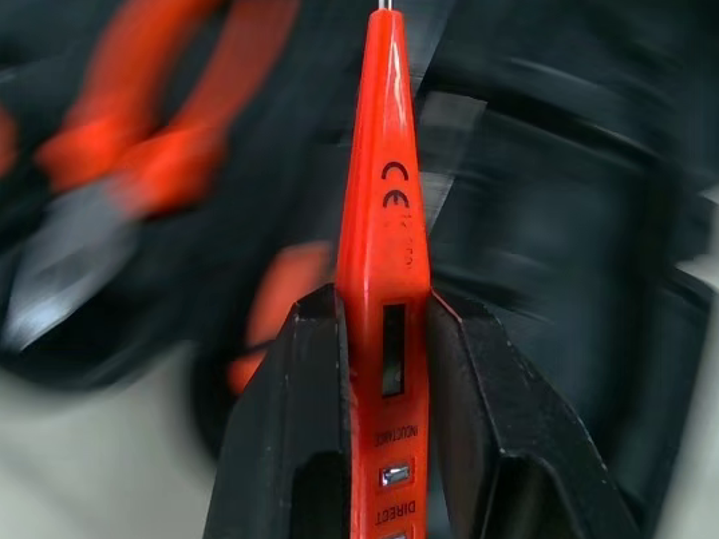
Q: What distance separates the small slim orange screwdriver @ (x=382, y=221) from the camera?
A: 9.2 cm, roughly.
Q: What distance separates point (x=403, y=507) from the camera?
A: 9.7 cm, roughly.
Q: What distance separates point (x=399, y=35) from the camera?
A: 9.8 cm, roughly.
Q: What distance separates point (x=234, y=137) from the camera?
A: 16.7 cm, roughly.
